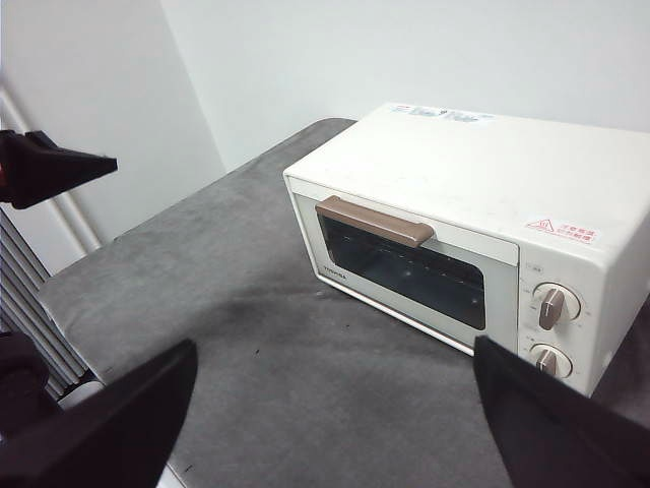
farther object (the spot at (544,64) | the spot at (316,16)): the spot at (316,16)
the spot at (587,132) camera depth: 46.8 cm
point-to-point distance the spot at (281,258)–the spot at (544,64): 53.3 cm
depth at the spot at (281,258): 75.1 cm
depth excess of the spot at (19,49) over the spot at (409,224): 82.7 cm
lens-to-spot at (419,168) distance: 48.2 cm
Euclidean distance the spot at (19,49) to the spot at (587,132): 144.0 cm
